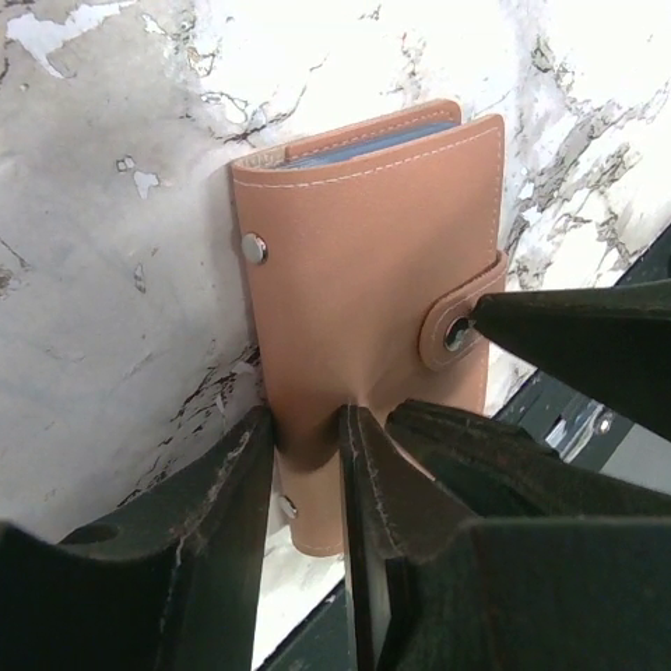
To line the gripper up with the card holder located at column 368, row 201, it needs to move 0.014 m to the right.
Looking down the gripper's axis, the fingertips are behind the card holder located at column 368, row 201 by 0.021 m.
